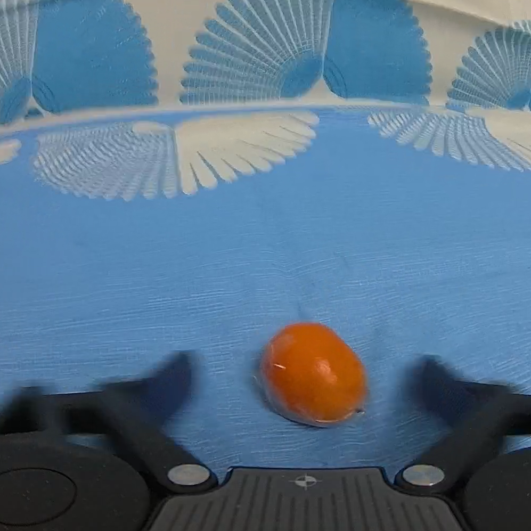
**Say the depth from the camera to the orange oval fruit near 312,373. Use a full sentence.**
Looking through the camera, the orange oval fruit near 312,373 is about 128 mm away.

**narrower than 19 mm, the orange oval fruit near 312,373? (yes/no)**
No.

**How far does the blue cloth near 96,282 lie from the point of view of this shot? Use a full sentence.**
The blue cloth near 96,282 appears at a camera distance of 181 mm.

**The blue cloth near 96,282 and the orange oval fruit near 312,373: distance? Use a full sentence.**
The segment joining the blue cloth near 96,282 and the orange oval fruit near 312,373 has a length of 124 mm.

